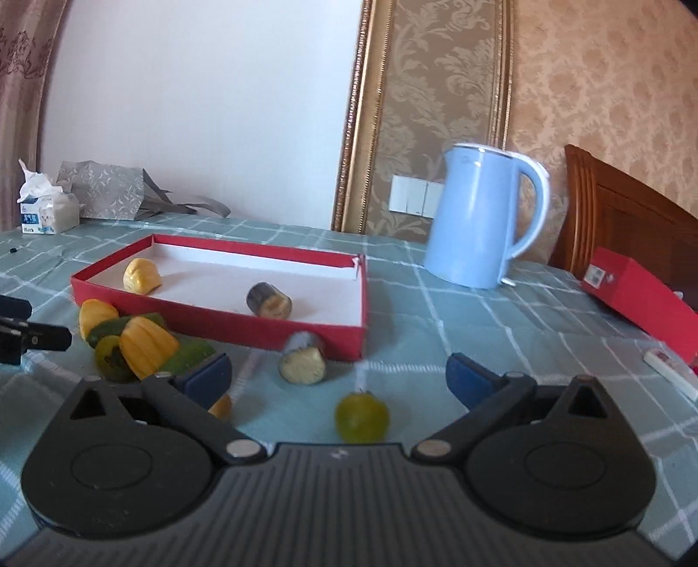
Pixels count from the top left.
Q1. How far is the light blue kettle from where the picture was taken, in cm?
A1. 48.8cm

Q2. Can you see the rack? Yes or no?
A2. no

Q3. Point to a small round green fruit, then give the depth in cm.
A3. (x=361, y=416), 18.3cm

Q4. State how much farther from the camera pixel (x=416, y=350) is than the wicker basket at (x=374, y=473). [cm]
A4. I can't find the wicker basket in this picture.

